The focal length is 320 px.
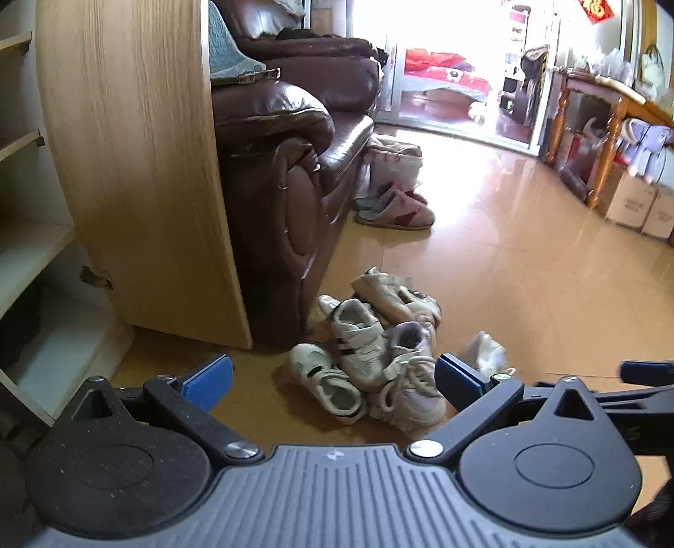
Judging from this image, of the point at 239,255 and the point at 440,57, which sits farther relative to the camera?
the point at 440,57

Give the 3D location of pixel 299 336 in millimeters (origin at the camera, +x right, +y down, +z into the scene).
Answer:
(-64, 110, 605)

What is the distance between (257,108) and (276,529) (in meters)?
0.341

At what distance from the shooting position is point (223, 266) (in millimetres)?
396

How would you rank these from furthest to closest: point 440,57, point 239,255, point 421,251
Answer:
1. point 440,57
2. point 421,251
3. point 239,255

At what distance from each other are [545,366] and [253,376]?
0.624 m

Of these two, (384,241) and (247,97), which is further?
(384,241)

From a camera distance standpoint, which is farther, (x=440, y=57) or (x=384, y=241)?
(x=440, y=57)

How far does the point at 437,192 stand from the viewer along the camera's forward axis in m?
1.187

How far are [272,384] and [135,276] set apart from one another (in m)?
0.304

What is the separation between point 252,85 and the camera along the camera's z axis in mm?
304

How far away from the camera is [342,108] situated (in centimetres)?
91.4

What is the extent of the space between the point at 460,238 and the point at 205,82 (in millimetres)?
870

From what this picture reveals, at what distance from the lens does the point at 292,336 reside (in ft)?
1.918

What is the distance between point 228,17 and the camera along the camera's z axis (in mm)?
952

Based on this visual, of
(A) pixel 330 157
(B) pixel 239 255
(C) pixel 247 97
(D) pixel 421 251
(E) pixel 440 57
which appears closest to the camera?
(C) pixel 247 97

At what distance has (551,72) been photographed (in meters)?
1.422

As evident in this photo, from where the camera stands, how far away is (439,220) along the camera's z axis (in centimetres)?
101.3

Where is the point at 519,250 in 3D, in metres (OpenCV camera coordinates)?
(0.617, -0.096, 0.907)

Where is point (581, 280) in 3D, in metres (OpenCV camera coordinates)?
(0.831, 0.003, 0.808)

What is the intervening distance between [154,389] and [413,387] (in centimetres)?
39.4

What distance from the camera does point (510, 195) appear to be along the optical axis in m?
1.246

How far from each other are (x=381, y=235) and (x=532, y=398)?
86.6 centimetres
